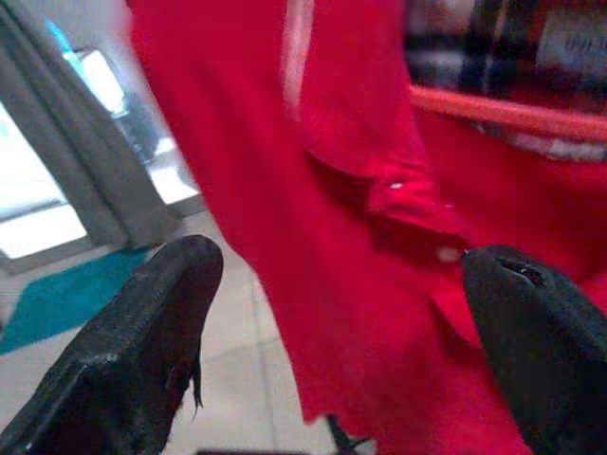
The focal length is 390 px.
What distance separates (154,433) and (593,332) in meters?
0.076

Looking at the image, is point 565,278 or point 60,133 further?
point 60,133

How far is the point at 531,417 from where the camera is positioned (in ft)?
0.243

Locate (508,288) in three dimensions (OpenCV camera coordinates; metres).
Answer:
(0.042, 0.013, 0.080)

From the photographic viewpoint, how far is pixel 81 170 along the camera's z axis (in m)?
1.197

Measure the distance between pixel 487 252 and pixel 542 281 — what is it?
0.052 feet

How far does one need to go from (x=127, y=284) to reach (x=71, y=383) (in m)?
0.023

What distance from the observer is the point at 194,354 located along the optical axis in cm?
8.3

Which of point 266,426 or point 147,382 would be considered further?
point 266,426

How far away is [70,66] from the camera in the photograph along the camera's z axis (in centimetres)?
107.4

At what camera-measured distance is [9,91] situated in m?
1.056

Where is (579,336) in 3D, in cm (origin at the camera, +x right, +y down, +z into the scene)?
(4.5, 1.8, 6.3)

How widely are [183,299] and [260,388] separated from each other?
1.000 metres

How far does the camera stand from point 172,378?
0.232 feet

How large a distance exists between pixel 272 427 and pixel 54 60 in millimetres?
1129

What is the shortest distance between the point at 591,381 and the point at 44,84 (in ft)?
4.355

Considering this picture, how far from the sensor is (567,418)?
0.066 meters

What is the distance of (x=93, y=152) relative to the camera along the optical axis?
1.176 m

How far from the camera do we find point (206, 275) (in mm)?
89

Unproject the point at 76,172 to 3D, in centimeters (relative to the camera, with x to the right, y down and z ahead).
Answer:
(-72.2, -17.3, 119.4)

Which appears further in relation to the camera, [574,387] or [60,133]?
[60,133]
